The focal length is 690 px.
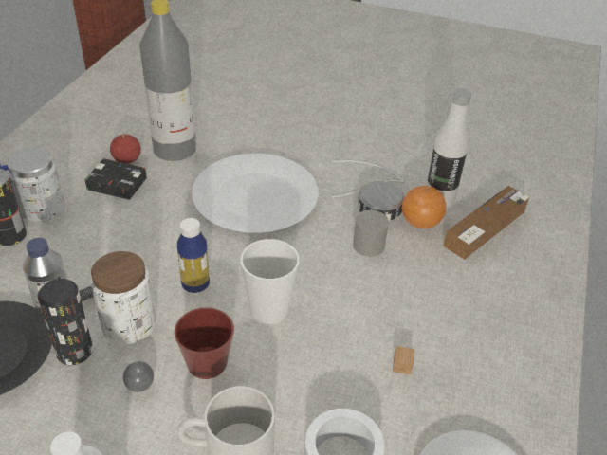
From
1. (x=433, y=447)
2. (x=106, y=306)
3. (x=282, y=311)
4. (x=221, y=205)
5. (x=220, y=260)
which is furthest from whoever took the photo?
(x=221, y=205)

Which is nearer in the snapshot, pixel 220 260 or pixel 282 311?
pixel 282 311

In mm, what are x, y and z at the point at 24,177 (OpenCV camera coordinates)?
(-471, -84, 1168)

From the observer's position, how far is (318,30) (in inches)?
72.43

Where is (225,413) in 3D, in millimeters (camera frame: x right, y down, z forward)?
(-104, 247, 918)

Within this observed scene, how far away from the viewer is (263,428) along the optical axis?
934mm

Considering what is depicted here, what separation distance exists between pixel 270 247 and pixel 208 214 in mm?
225

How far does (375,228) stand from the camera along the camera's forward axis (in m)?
1.170

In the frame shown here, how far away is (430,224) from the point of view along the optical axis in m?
1.229

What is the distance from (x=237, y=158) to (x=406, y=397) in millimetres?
611

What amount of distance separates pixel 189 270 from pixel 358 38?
974mm

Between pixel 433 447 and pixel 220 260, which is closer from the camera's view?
pixel 433 447

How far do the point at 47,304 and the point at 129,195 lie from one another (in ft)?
1.307

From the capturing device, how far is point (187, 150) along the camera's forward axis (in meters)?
1.385

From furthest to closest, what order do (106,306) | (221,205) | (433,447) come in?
(221,205) → (106,306) → (433,447)

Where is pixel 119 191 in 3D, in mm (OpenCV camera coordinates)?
(-340, -68, 1283)

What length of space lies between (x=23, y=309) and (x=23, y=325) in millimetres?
28

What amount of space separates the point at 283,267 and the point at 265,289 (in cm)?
7.7

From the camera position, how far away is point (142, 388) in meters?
0.960

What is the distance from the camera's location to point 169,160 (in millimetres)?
1387

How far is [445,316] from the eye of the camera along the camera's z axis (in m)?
1.109

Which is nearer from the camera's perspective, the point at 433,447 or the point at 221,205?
the point at 433,447

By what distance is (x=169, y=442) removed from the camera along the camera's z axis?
924 mm
